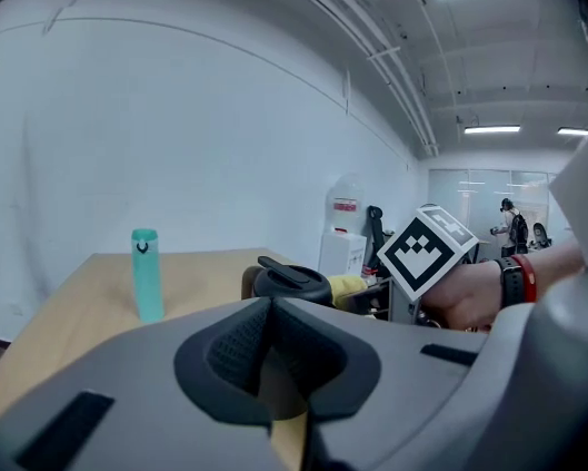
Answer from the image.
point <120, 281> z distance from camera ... 42 cm
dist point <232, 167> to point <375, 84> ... 293 cm
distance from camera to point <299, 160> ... 130 cm
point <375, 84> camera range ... 207 cm
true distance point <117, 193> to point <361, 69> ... 326 cm
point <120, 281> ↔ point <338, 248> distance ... 147 cm
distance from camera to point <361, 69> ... 181 cm
